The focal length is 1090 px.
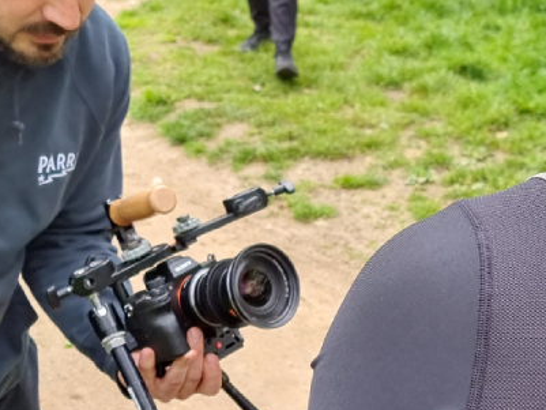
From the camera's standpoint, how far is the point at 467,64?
728 centimetres

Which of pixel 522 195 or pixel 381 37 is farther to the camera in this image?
pixel 381 37

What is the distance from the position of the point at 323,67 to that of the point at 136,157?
1729 millimetres

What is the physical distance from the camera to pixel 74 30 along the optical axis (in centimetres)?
237

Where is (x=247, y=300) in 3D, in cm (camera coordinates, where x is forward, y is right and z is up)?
(233, -5, -20)

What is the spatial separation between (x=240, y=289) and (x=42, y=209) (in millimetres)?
513

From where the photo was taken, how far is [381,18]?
8438 mm

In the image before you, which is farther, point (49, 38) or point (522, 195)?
point (49, 38)

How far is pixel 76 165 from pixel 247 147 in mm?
3505

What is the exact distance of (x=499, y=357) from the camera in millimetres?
966

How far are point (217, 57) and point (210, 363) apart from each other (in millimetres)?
5196

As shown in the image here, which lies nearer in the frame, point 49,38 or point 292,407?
point 49,38

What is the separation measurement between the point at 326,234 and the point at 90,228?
8.81 ft

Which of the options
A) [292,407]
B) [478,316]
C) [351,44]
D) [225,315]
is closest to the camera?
[478,316]

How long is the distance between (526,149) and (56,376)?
2.97 meters

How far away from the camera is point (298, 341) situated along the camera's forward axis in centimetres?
458

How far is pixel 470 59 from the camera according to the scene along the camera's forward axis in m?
7.32

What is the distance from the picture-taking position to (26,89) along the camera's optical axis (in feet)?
7.99

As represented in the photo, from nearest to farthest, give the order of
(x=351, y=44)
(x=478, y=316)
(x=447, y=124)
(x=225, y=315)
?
(x=478, y=316)
(x=225, y=315)
(x=447, y=124)
(x=351, y=44)

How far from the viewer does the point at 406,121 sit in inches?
257

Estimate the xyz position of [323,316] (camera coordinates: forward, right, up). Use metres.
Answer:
(4.72, 0.22, -0.48)

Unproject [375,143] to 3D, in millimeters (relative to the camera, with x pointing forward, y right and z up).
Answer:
(6219, 581, 349)

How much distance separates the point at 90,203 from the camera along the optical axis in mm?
2740
